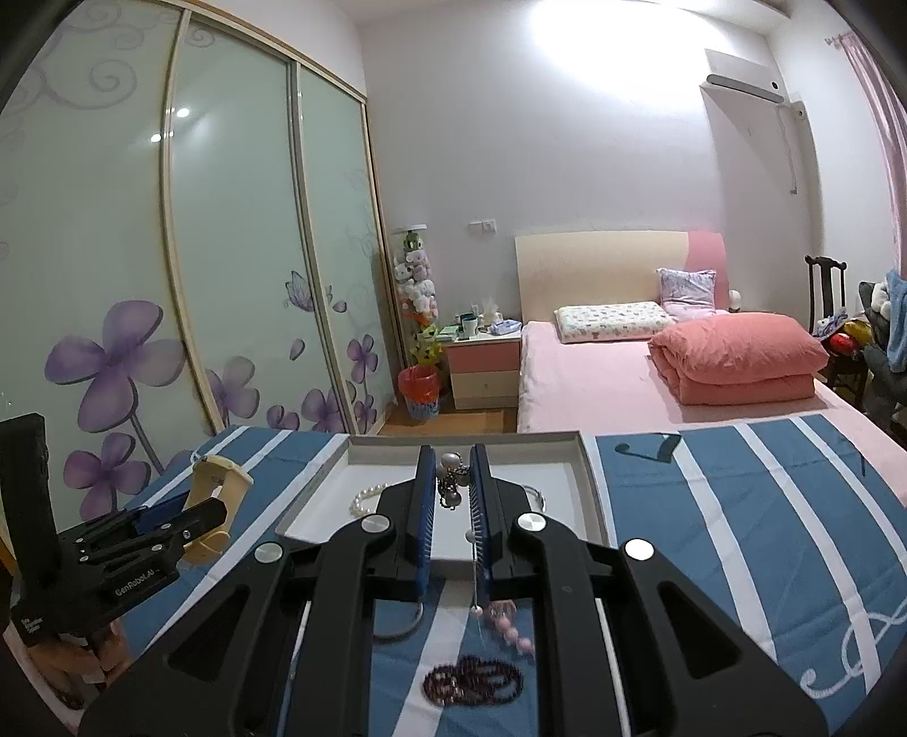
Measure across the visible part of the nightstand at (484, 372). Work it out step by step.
Actual size ≈ 46.4 cm
Edges: (482, 333), (486, 408)
Size in the image = sqrt((486 - 482)^2 + (408 - 333)^2) = 75 px
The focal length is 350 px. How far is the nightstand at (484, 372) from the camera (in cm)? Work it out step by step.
Distance = focal length * actual size / size in the image = 350 * 46.4 / 75 = 216.5 cm
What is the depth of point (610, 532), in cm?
29.3
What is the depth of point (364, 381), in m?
1.98
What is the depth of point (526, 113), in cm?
180.3
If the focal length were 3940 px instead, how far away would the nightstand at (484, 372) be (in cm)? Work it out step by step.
Distance = focal length * actual size / size in the image = 3940 * 46.4 / 75 = 2437.5 cm
